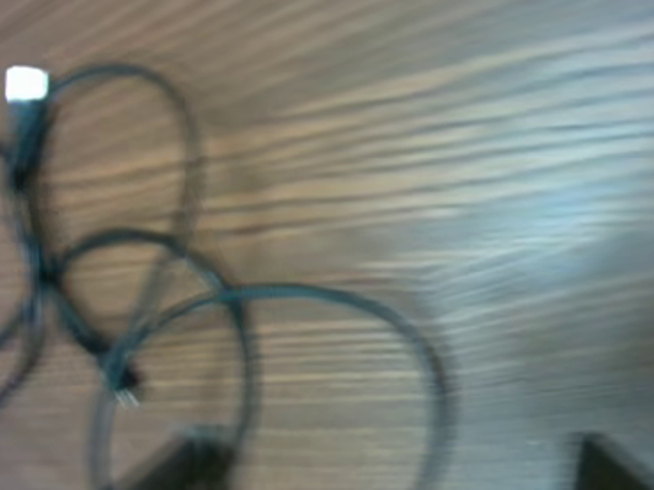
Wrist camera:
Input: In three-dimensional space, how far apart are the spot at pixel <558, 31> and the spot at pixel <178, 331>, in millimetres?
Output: 201mm
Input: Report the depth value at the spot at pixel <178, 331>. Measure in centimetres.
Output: 27.1cm
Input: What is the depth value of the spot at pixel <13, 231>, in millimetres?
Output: 317mm
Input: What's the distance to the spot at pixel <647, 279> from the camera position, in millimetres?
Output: 180mm
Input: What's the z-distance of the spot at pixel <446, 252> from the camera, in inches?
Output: 8.3in
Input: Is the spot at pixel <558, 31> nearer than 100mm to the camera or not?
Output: no
